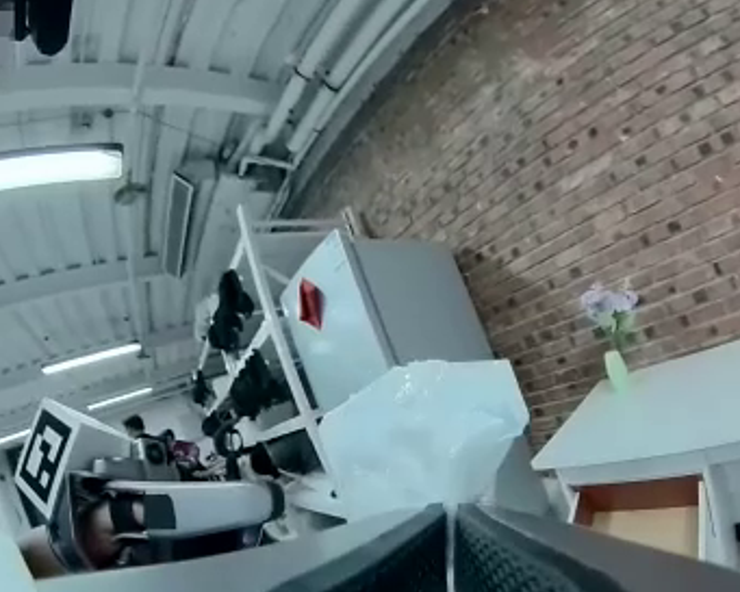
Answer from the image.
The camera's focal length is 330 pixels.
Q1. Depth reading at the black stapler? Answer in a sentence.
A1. I don't see the black stapler anywhere in the frame.

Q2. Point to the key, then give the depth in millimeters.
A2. I don't see the key anywhere in the frame.

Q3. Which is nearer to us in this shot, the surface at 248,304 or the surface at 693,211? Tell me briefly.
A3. Should be the surface at 693,211.

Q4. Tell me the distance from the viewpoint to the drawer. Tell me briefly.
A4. Around 464 millimeters.

